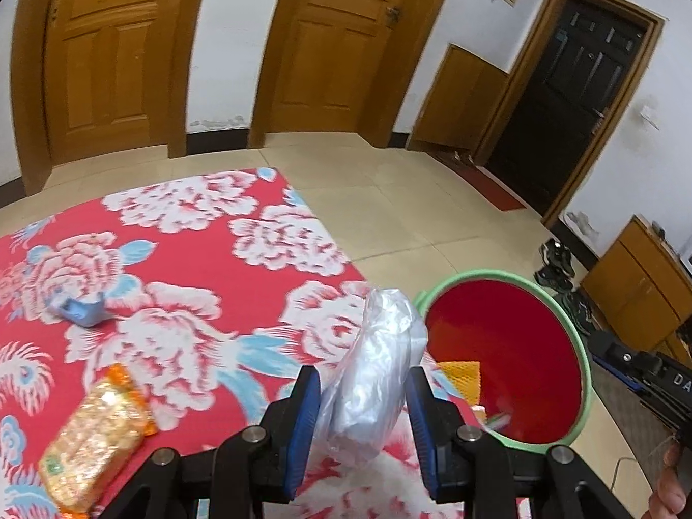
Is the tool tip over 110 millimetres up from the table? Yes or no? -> No
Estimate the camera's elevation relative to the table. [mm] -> 191
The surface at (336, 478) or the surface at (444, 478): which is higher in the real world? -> surface at (444, 478)
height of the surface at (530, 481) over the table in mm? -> 127
